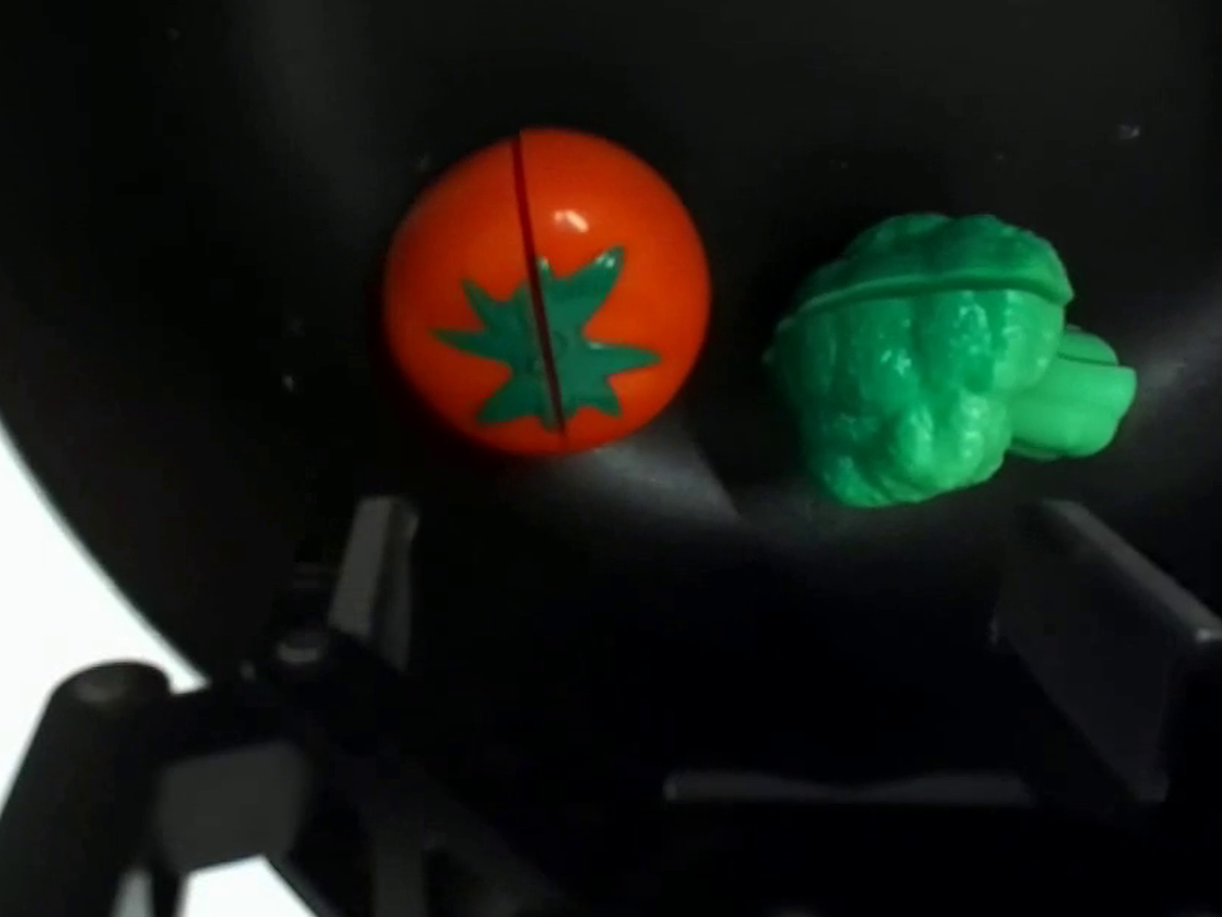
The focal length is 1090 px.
1. the green toy broccoli broader than 7 cm
No.
